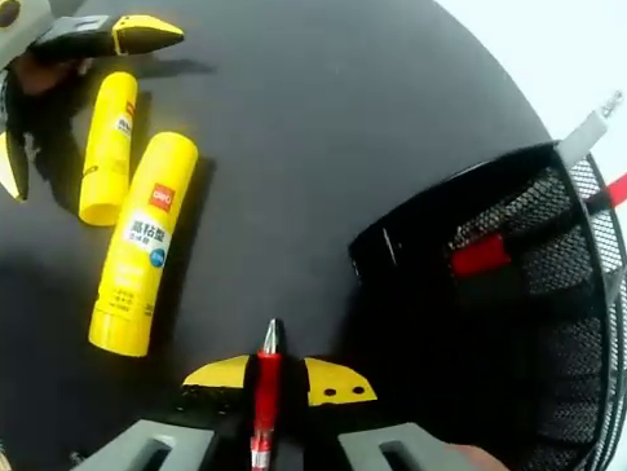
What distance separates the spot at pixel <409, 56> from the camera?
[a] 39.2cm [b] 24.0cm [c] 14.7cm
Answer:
b
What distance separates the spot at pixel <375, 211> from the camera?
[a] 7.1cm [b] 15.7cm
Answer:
b
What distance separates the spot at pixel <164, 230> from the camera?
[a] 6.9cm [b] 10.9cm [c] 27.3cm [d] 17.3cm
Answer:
b
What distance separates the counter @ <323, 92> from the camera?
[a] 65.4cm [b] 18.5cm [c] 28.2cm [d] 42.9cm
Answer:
b
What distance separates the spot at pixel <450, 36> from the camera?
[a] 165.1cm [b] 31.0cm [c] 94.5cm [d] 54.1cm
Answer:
b
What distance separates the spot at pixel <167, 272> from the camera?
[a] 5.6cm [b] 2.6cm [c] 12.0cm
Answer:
c
